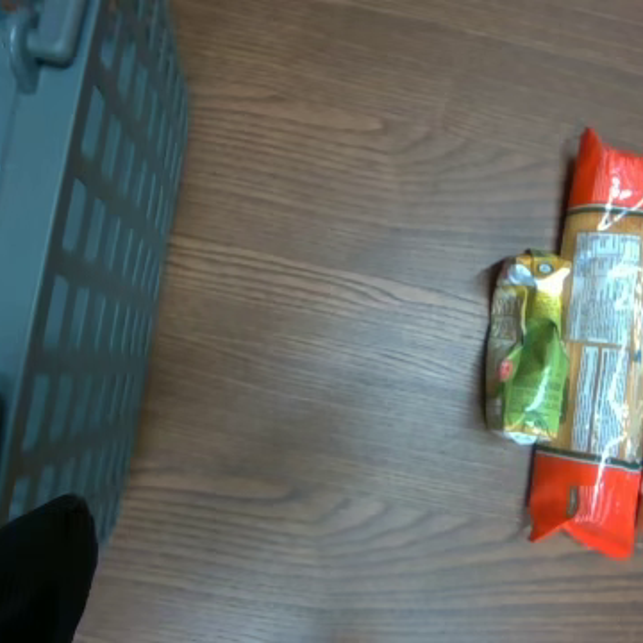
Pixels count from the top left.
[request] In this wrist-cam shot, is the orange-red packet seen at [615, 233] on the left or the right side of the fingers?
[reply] Right.
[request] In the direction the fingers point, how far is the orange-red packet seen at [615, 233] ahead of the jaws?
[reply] Around 335 mm.
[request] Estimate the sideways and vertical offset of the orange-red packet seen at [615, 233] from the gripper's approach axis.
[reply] 163 mm right; 54 mm down.
